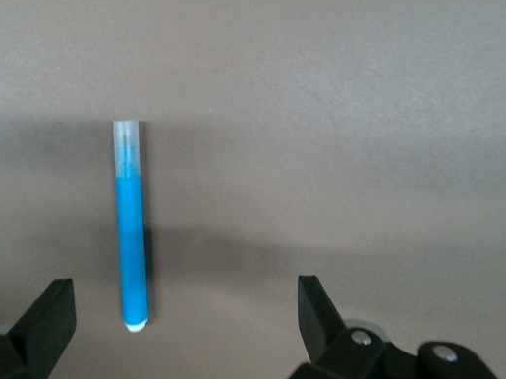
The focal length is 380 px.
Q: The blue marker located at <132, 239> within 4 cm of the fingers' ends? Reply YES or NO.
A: NO
